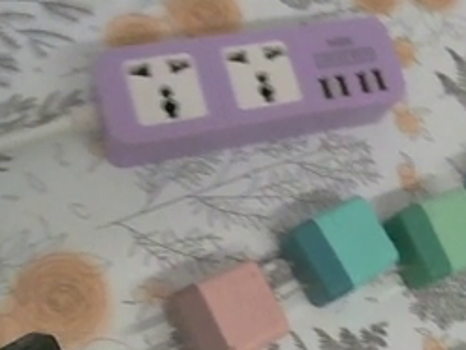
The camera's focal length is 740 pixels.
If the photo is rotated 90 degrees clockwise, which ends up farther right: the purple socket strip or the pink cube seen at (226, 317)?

the purple socket strip

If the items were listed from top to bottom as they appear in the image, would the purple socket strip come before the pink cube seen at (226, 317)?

yes

